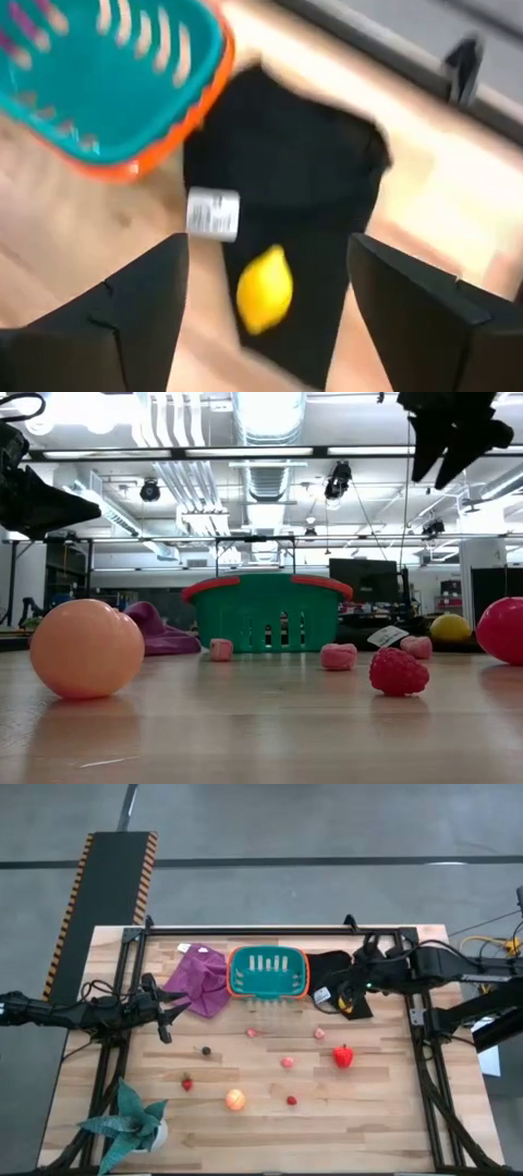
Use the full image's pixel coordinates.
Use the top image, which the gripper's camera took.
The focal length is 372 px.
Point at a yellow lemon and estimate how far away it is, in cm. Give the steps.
Position in the image: (264, 289)
Opposite edges: (264, 253), (264, 332)
Apparent span = 332 − 253 = 79 px
Physical span ≈ 6.6 cm
Distance from the camera = focal length × physical span / apparent span = 372 × 6.6 / 79 = 31.1 cm
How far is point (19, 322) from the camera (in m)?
0.308
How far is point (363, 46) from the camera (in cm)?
38.7
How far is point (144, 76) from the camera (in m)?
0.378
